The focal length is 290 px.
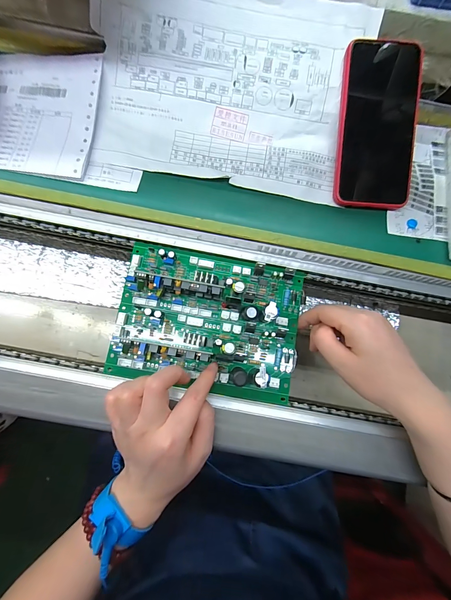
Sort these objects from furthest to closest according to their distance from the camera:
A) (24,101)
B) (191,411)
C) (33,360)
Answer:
(24,101) > (33,360) > (191,411)

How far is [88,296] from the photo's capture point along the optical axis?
38.6 centimetres

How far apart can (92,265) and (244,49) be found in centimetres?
30.4

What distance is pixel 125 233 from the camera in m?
0.298

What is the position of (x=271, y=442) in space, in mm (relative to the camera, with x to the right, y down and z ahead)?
(42, 130, 266)

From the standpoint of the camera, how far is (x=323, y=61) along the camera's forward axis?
1.001ft

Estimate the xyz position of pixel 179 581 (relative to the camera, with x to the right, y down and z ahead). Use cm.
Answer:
(-4.3, 26.7, 27.7)

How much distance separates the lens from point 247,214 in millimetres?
302

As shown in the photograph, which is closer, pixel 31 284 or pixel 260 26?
pixel 260 26

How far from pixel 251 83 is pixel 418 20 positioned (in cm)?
20.3

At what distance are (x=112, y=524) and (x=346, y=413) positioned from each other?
0.227m

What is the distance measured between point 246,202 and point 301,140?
96mm

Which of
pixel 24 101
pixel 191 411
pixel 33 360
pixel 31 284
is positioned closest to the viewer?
pixel 191 411

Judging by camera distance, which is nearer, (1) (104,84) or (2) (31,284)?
(1) (104,84)

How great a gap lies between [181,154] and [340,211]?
0.181m

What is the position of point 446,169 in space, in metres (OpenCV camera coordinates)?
(0.243, -0.144, 0.322)

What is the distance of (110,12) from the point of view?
11.54 inches

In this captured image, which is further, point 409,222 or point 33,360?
point 409,222

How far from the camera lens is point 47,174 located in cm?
29.3

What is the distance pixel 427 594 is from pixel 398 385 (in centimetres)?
59.3

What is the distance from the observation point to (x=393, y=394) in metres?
0.234

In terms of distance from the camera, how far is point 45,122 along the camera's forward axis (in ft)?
1.002

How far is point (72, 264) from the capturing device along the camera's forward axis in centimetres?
39.0
